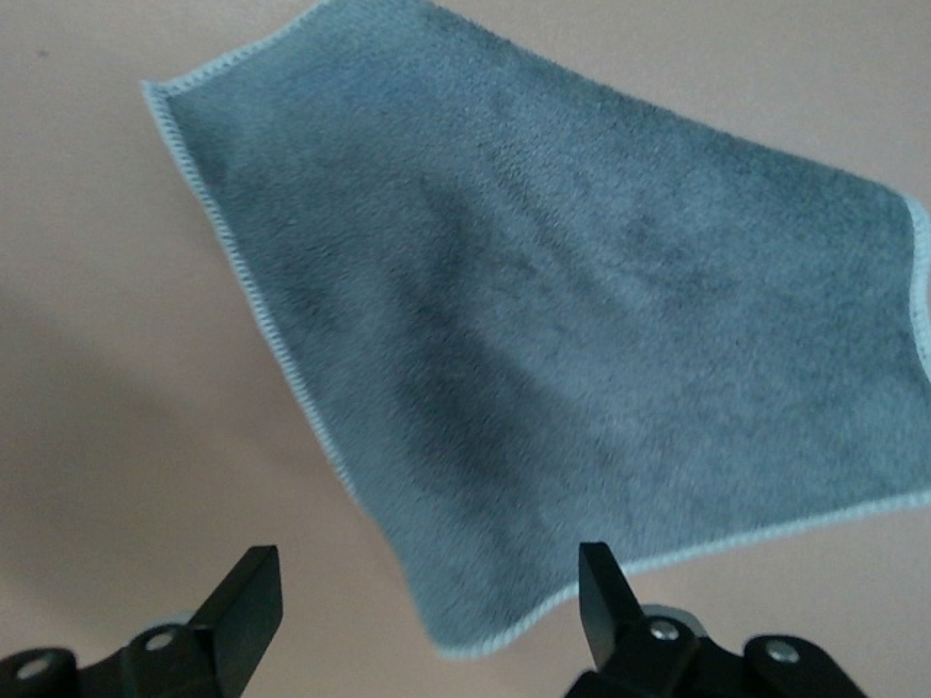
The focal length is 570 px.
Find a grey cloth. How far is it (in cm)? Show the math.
Pixel: (563, 316)
Opposite edges: (298, 401), (819, 164)
Span in the image = sqrt((819 - 298)**2 + (401 - 164)**2) = 572 px
Physical span ~ 20.6 cm
Distance from the camera = focal length * physical span / span in the image = 570 * 20.6 / 572 = 20.5 cm
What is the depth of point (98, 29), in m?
0.208
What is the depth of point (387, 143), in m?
0.202
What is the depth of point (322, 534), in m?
0.236
